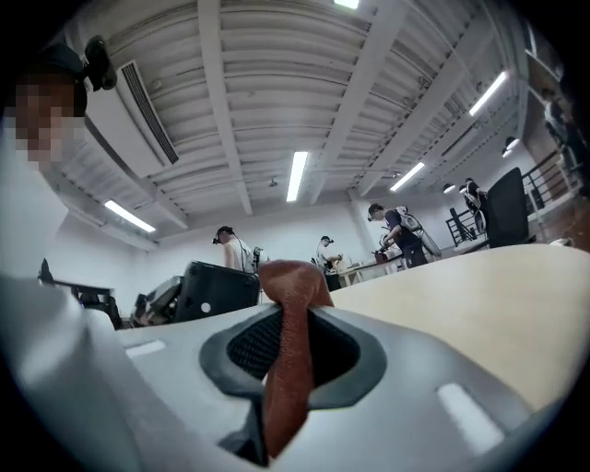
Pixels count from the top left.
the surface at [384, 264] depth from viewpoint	1.66m.
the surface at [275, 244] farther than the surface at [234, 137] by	1.68m.
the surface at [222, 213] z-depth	3.45m.
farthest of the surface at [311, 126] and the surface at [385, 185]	The surface at [385, 185].
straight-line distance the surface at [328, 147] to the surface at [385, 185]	3.31m.
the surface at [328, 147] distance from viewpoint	2.33m.
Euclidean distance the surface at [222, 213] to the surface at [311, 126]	2.93m.
